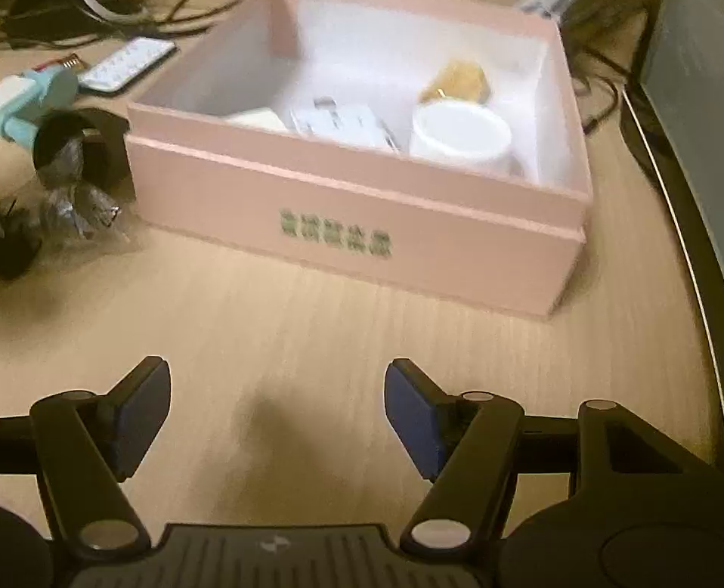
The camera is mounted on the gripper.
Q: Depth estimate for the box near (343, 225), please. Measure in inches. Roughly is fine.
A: ~9 inches.
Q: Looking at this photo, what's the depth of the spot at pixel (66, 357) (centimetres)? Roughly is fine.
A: ~21 centimetres.
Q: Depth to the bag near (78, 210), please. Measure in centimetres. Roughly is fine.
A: ~25 centimetres.
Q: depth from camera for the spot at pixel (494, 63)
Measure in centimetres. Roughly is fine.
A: ~35 centimetres.
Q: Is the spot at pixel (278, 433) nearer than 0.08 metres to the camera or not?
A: No.
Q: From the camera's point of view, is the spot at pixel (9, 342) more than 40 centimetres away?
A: No.
